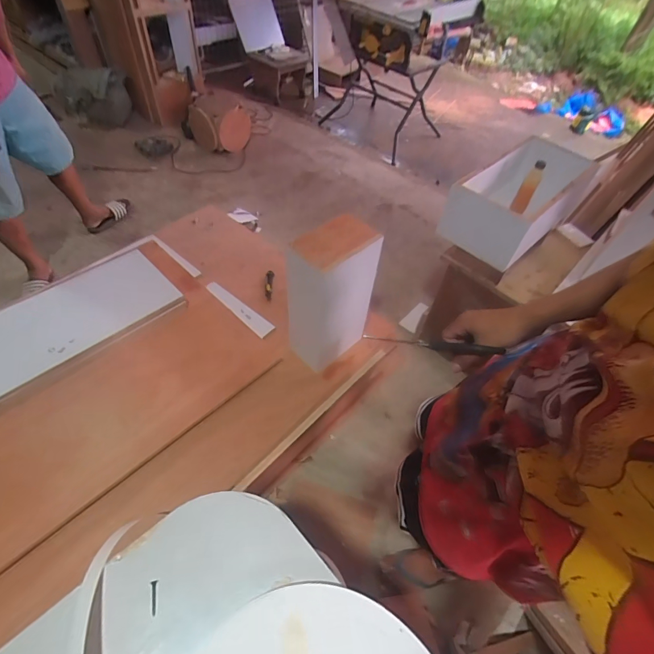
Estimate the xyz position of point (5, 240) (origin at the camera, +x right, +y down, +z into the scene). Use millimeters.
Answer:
(-1481, -398, 1753)

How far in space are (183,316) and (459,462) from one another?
126.4 centimetres

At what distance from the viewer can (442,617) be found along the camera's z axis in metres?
1.097

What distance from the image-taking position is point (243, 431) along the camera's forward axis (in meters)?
1.238

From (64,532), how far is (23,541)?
0.318 ft

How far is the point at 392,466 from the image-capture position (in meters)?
1.404

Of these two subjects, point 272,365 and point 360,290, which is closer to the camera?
point 360,290

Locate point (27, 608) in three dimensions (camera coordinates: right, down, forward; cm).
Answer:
(-75.2, 70.7, 95.3)

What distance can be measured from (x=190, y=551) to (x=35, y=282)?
1.832 meters

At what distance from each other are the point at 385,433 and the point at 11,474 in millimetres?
1213

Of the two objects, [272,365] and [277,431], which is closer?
[277,431]

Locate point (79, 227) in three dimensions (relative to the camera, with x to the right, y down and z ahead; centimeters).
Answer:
(-135.1, -54.5, 207.3)

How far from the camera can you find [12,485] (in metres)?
1.114

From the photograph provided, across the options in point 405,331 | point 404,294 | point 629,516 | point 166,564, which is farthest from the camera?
point 404,294

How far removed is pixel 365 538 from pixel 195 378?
802 millimetres

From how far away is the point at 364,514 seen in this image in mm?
1269

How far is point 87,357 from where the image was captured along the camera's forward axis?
4.330 ft

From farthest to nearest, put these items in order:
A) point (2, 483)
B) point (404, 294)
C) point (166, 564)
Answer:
point (404, 294) > point (2, 483) > point (166, 564)

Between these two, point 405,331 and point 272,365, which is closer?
point 272,365

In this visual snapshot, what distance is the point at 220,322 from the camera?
1525 mm

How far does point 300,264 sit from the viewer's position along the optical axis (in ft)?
3.713

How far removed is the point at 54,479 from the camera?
1163 mm

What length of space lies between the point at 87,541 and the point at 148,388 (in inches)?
18.99
